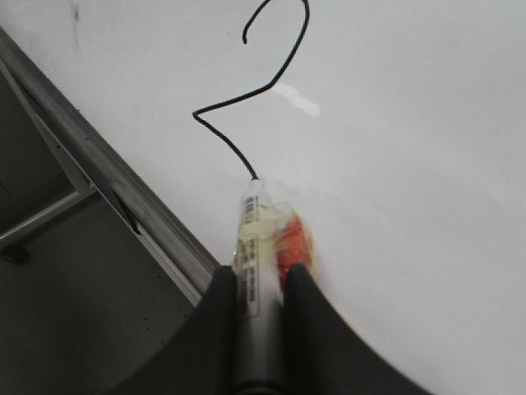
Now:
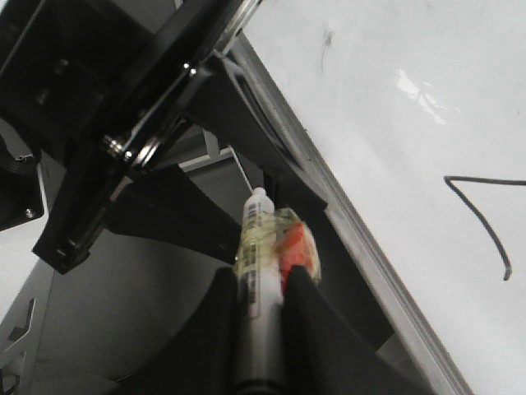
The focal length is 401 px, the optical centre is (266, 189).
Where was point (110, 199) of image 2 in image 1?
moved
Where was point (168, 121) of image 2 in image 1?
moved
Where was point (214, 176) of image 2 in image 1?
[89, 213]
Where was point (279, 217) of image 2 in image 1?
moved
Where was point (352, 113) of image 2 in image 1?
[110, 79]
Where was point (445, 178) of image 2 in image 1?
[193, 114]
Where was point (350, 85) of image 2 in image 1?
[103, 53]
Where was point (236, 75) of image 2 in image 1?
moved
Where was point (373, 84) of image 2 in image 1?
[120, 45]
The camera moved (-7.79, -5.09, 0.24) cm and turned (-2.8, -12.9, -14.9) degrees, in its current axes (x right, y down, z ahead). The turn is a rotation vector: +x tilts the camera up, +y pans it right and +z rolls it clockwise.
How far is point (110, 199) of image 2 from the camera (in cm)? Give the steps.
Match in image 1: it moved, so can't triangulate
Estimated depth ≈ 15.9 cm
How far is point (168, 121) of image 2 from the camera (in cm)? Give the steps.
Match in image 1: it moved, so can't triangulate
Estimated depth ≈ 15.4 cm
